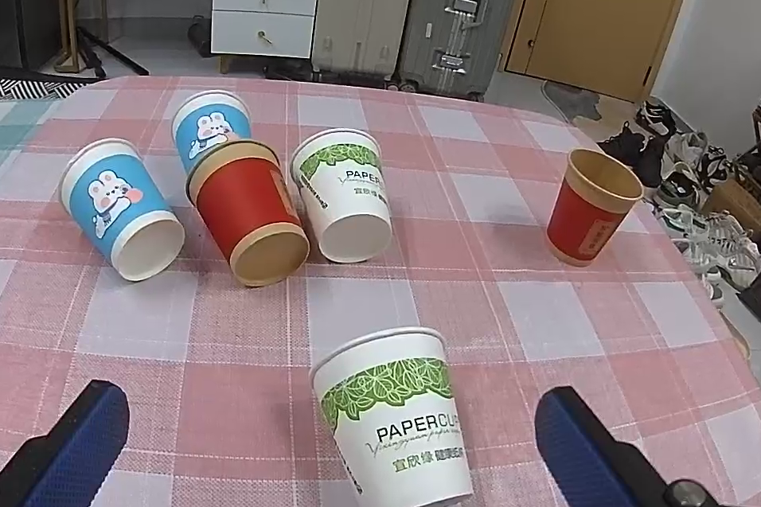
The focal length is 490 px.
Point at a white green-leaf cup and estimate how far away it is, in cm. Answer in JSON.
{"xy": [385, 397], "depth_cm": 21.5}
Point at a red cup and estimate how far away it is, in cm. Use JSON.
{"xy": [598, 189], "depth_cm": 34.5}
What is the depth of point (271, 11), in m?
1.501
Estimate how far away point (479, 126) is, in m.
0.580
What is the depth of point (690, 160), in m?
1.701
